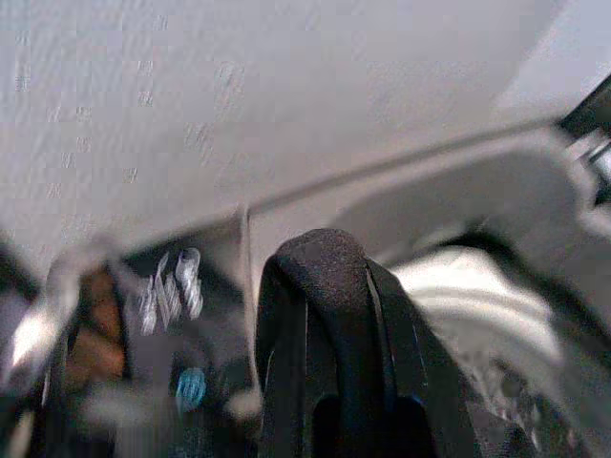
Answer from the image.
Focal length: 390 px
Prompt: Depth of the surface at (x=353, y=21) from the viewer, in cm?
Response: About 31.9 centimetres.

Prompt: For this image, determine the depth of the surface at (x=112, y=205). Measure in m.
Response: The camera is 0.379 metres from the surface at (x=112, y=205).

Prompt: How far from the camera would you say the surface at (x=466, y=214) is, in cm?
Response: About 27.3 centimetres.

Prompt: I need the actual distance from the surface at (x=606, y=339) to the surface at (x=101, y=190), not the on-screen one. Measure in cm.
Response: Straight line: 47.3 centimetres.

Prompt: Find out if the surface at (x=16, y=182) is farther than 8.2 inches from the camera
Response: yes

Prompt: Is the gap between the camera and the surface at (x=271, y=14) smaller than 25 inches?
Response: yes

